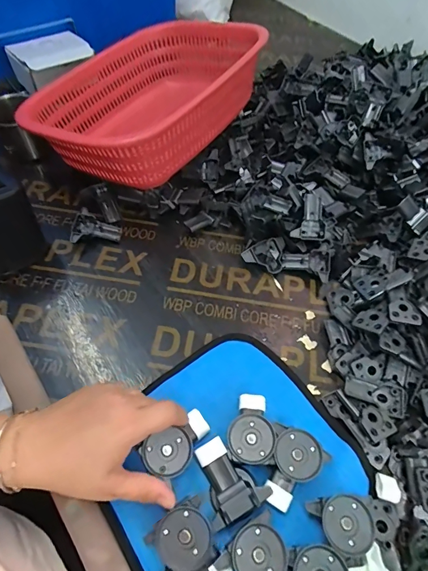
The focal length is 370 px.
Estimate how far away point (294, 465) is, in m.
0.326
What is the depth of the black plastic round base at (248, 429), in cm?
35.2
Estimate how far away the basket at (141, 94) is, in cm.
54.7
